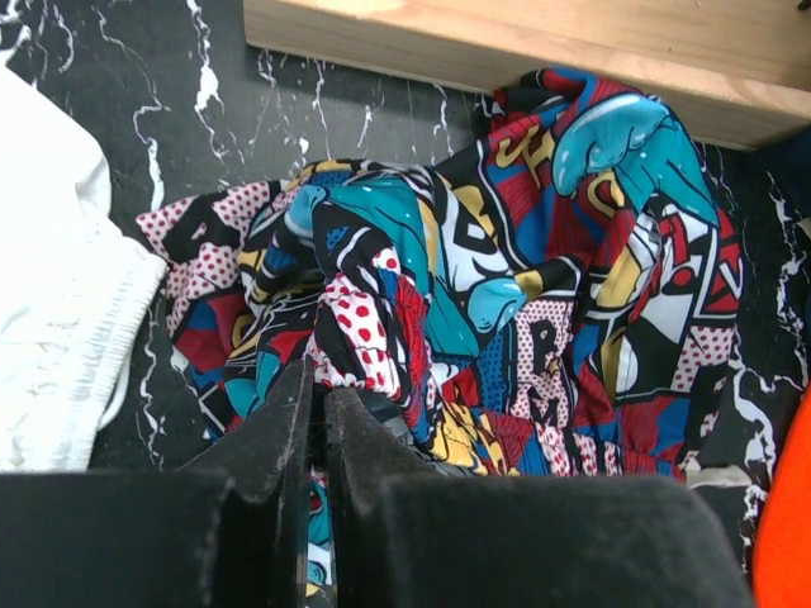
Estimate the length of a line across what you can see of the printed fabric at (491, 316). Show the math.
True span ≈ 30.0 cm
Endpoints: (207, 419), (733, 230)
Apparent span = sqrt((733 - 207)^2 + (419 - 230)^2) = 559 px
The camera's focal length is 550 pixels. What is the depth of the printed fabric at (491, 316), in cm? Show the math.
Depth = focal length * true span / apparent span = 550 * 30.0 / 559 = 29.5 cm
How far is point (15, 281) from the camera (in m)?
0.277
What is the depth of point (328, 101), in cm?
34.0
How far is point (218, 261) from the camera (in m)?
0.295
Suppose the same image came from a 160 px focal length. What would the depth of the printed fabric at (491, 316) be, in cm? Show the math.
Depth = focal length * true span / apparent span = 160 * 30.0 / 559 = 8.6 cm
